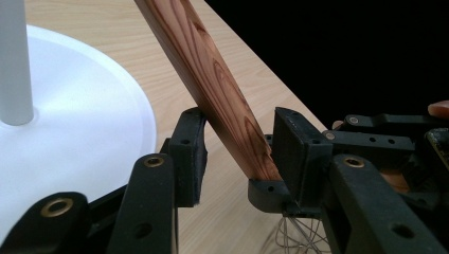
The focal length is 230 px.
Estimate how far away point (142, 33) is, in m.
0.314
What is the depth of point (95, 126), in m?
0.194
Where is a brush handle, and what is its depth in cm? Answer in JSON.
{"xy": [185, 41], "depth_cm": 8.3}
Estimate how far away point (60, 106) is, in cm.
18.8
